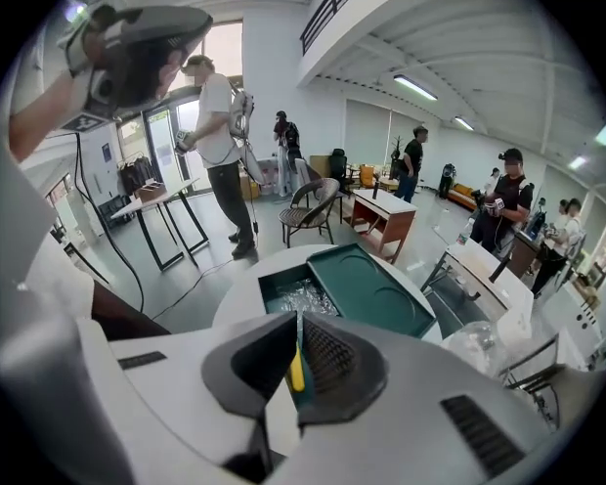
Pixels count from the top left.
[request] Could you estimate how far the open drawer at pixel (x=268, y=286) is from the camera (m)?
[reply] Roughly 0.325m.
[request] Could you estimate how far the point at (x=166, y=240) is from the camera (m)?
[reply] Roughly 1.695m.
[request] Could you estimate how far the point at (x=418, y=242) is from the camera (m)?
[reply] Roughly 2.117m.
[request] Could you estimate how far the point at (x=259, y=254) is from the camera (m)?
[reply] Roughly 1.583m.
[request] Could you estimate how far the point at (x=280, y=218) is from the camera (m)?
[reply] Roughly 1.285m.
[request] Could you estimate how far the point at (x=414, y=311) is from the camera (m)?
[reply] Roughly 0.216m.
